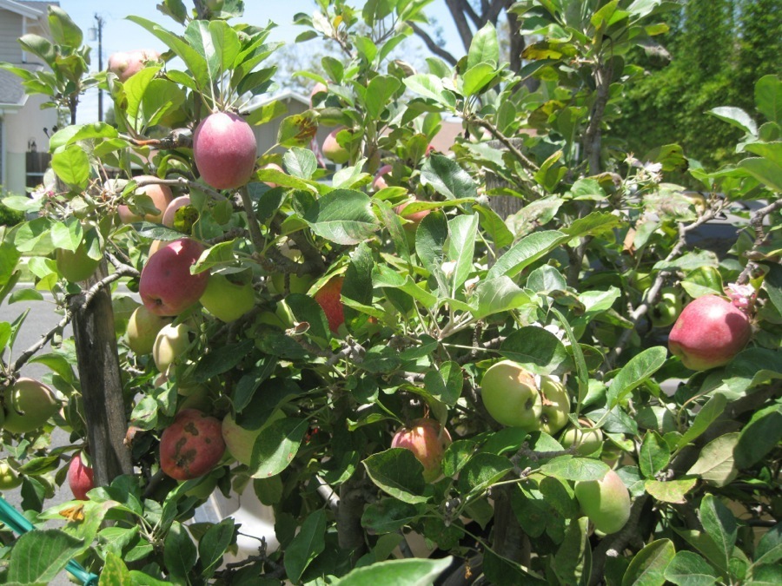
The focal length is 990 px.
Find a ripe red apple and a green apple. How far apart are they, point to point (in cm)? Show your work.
Ripe red apple: at (709, 332), depth ≈ 91.2 cm
Green apple: at (512, 396), depth ≈ 83.6 cm
Gap in the image plane ≈ 19.7 cm
Depth gap = 91.2 − 83.6 = 7.6 cm
Distance = √(gap in the image plane² + depth gap²) = √(19.7² + 7.6²) = 21.1 cm
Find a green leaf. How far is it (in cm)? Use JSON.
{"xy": [342, 217], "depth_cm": 80.3}
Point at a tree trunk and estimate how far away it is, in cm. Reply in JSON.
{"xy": [101, 383], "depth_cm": 95.4}
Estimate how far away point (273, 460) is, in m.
0.830
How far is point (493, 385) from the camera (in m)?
0.848
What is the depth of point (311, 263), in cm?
89.4
